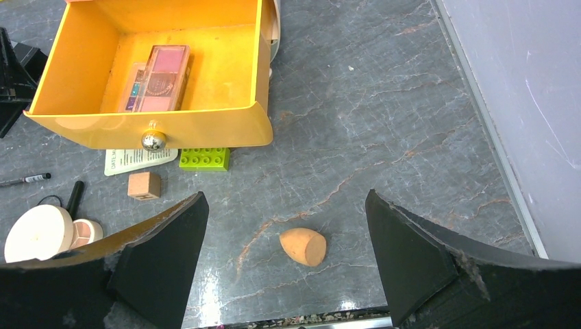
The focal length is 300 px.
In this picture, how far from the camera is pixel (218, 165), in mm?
approx. 396mm
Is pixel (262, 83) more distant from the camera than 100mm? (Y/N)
Y
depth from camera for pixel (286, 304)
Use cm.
approx. 34.3cm
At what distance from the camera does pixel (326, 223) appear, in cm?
approx. 37.0cm
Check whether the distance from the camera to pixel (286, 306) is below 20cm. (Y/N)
N
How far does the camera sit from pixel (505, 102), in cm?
approx. 40.5cm
